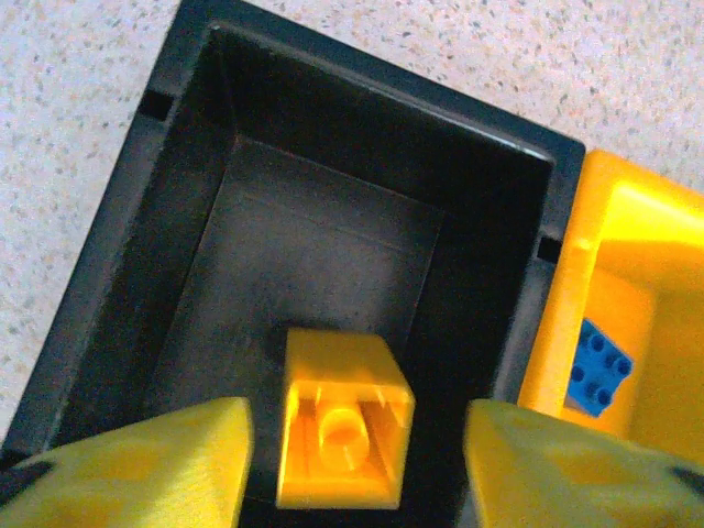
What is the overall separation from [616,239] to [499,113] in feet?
0.257

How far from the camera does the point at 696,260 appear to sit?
0.518ft

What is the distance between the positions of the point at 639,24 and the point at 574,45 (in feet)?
0.139

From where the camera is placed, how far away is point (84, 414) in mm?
112

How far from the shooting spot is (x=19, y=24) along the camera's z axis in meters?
0.172

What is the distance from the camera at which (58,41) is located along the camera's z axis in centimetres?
17.5

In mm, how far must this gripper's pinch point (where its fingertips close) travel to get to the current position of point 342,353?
53

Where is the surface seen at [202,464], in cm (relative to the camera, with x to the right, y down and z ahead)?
(-2.3, 3.2, 6.7)

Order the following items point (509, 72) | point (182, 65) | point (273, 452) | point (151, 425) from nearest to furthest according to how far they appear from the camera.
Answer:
1. point (151, 425)
2. point (182, 65)
3. point (273, 452)
4. point (509, 72)

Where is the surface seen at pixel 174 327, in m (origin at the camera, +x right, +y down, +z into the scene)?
(-0.072, 0.026, 0.173)

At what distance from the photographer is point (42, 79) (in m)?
0.173

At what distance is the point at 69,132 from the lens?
17.3cm

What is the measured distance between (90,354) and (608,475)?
0.111m

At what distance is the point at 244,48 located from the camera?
0.382 feet

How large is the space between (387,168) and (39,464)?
0.140m

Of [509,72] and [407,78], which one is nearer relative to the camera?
[407,78]

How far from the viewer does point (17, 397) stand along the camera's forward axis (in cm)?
16.5

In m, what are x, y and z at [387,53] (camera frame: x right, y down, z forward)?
(0.017, -0.099, 0.200)

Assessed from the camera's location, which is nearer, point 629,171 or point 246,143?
point 629,171

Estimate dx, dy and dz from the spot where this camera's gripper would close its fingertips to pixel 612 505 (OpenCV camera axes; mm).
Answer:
(34, -2, -36)

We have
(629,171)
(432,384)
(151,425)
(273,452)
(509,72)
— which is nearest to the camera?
(151,425)

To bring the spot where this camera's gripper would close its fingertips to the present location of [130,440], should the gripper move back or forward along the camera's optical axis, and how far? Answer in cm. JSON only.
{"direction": "back", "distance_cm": 2.2}

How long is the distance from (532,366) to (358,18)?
0.561ft

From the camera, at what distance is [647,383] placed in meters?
0.205

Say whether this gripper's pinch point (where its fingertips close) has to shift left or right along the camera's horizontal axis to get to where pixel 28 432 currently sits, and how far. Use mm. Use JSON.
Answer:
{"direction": "left", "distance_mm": 74}

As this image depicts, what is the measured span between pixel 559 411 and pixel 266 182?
0.451 feet
